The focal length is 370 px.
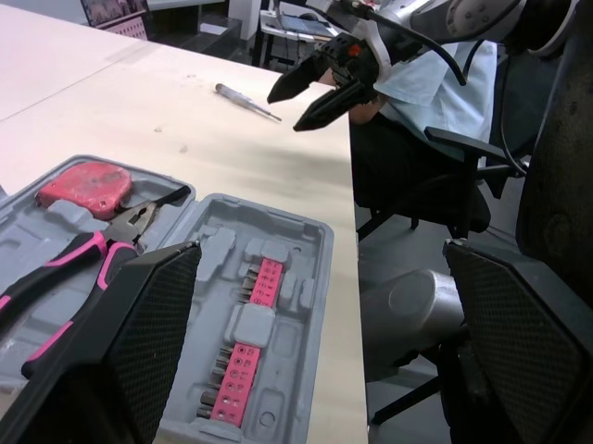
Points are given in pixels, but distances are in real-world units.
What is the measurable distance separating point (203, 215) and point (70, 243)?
0.096 meters

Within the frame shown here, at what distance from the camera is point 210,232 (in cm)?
29.5

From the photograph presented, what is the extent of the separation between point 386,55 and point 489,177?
0.753 metres

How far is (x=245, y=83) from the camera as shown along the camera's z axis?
0.608 metres

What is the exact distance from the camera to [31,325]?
0.208m

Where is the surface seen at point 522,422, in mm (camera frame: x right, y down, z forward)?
(44, 39, 70)

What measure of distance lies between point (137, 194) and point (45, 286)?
112mm

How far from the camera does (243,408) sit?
18.9 cm

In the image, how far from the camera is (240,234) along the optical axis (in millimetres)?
306

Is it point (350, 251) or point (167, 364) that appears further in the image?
point (350, 251)

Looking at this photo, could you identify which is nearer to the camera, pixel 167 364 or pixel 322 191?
pixel 167 364

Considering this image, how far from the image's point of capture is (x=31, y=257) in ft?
0.788

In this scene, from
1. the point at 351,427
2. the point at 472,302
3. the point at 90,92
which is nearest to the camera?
the point at 472,302

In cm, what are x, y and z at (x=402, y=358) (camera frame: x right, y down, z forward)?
(12.5, 15.8, 42.2)

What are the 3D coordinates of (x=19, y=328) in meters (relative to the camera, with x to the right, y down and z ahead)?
(-0.155, 0.060, 0.206)

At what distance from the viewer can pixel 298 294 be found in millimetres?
262

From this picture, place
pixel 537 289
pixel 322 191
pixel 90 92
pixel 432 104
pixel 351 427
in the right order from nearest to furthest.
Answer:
pixel 537 289, pixel 351 427, pixel 322 191, pixel 90 92, pixel 432 104

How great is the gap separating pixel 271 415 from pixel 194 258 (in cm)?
13.9

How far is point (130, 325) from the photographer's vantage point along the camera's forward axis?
62 mm

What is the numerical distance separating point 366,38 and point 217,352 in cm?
30.6

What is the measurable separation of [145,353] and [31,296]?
201 millimetres

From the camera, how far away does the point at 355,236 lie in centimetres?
34.6

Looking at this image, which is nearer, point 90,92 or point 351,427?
point 351,427
